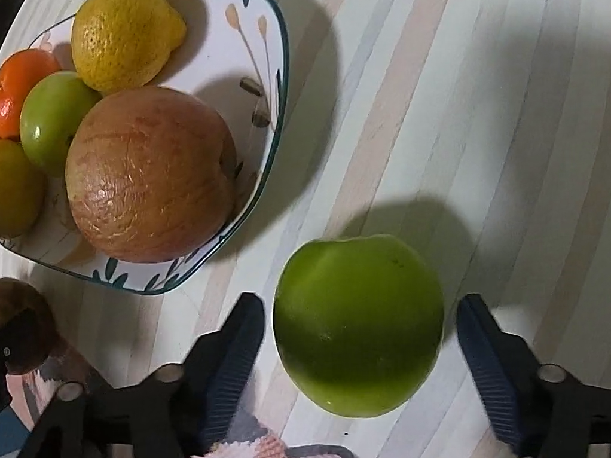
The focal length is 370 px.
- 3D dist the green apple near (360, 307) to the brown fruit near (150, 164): 3 in
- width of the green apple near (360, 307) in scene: 2 in
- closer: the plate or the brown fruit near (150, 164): The brown fruit
